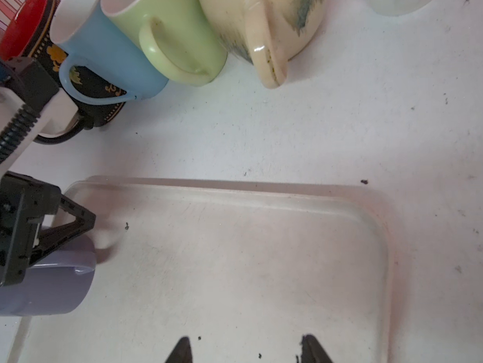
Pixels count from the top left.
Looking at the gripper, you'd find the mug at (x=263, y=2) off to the right in this shot.
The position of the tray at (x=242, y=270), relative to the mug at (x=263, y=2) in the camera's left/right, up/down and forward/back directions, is 1.4 centimetres left, 17.3 centimetres down and 3.5 centimetres forward.
